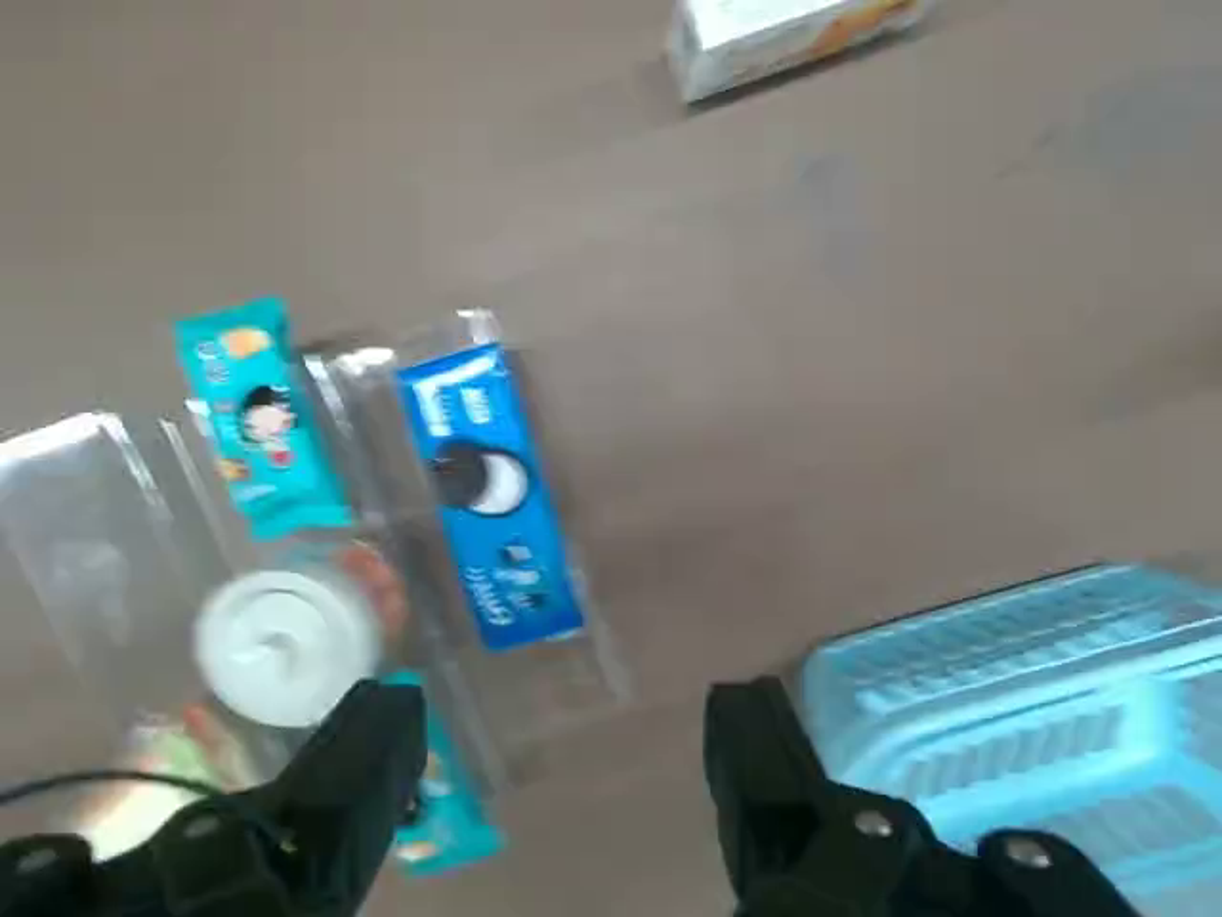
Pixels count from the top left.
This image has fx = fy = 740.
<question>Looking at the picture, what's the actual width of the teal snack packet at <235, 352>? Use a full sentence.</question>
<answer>Edge to edge, the teal snack packet at <235, 352> spans 5.1 cm.</answer>
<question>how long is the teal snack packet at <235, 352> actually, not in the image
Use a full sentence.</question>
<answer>In real life, the teal snack packet at <235, 352> is about 11.8 cm long.</answer>
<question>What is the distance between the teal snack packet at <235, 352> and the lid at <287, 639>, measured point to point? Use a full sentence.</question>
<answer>Measured in 3D, the distance from the teal snack packet at <235, 352> to the lid at <287, 639> is 14.7 cm.</answer>
